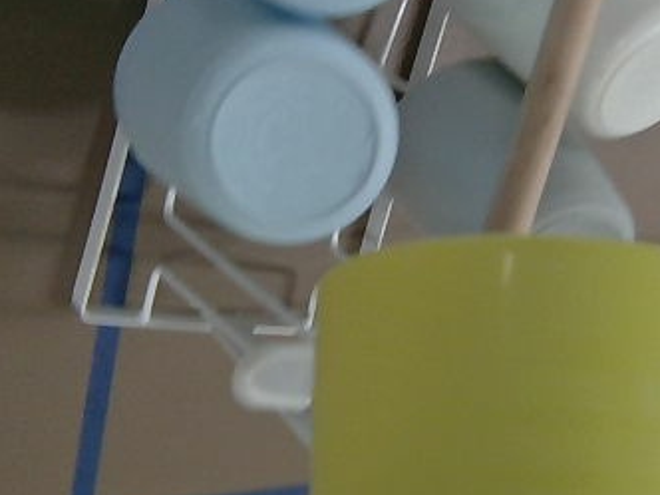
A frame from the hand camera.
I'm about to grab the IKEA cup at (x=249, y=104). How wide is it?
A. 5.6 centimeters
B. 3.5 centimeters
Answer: A.
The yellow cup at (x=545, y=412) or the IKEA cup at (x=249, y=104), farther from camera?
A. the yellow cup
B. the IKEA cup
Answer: B.
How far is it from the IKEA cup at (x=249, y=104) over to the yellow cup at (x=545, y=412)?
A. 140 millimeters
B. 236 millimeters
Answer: A.
